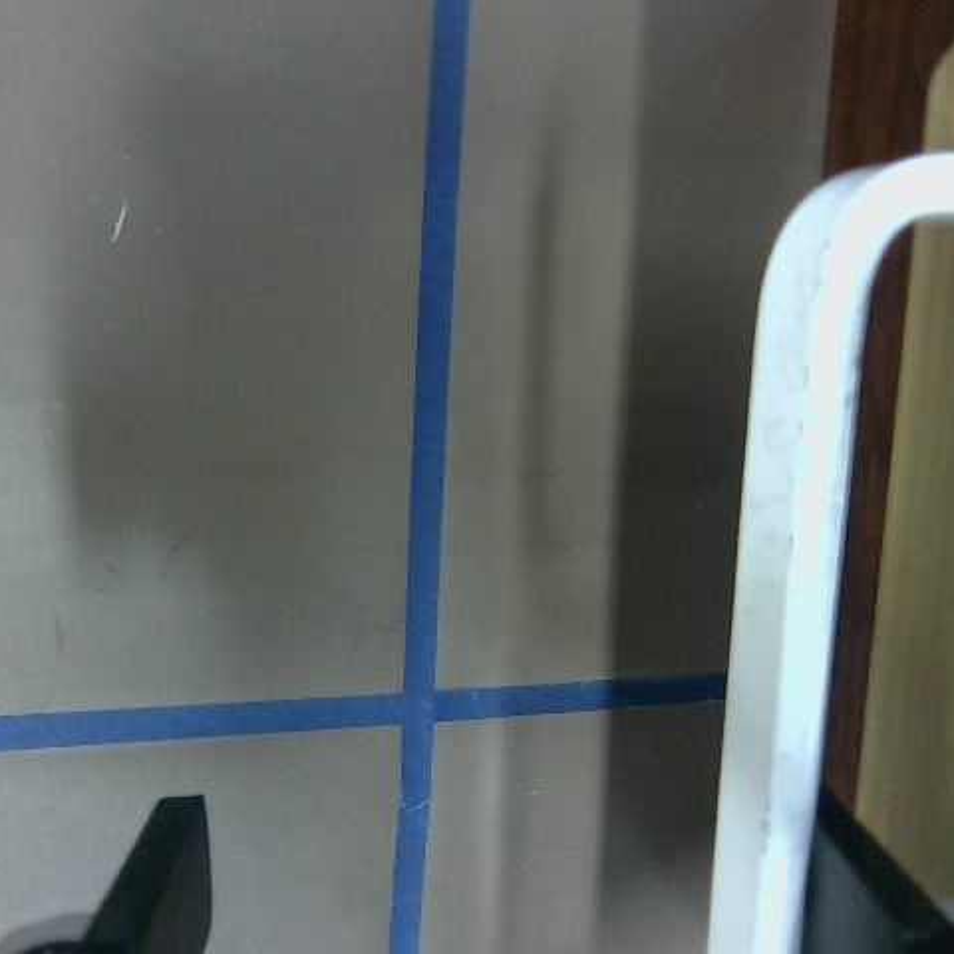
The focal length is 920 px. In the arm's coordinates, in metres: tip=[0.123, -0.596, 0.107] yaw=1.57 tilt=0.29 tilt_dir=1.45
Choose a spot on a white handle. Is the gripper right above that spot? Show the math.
White handle: at (784, 557)
Spot straight below the gripper: (348, 628)
Offset right in the picture ~ 0.037 m
Offset up in the picture ~ 0.048 m
Picture right, in the arm's axes = (cos(yaw), sin(yaw)) = (cos(1.57), sin(1.57)) = (0.001, 1.000)
Picture up, in the arm's axes = (-sin(yaw), cos(yaw)) = (-1.000, 0.001)
Move = offset right * picture right + offset up * picture up = 0.037 * (0.001, 1.000) + 0.048 * (-1.000, 0.001) = (-0.048, 0.037) m
Target = tip + move = (0.123, -0.596) + (-0.048, 0.037) = (0.075, -0.559) m
Length of the move = sqrt((-0.048)**2 + 0.037**2) = 0.061 m
Lined up (within 0.02 m)? 0.061 >= 0.02, so no
